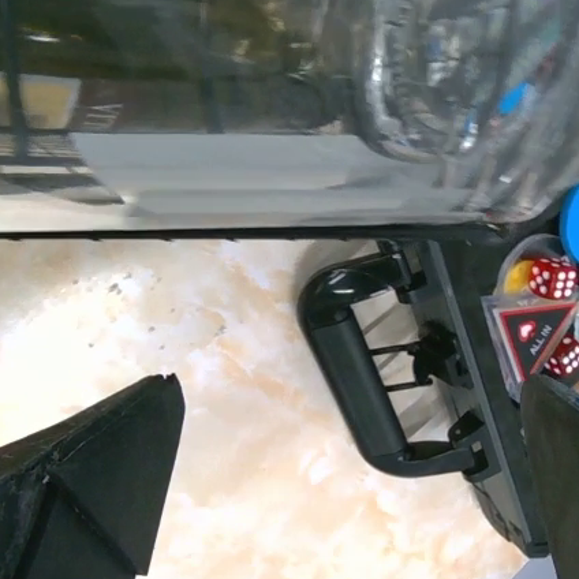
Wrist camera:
Input: Fingertips: closer than 10 centimetres to the small red die at (552, 271)?
Output: No.
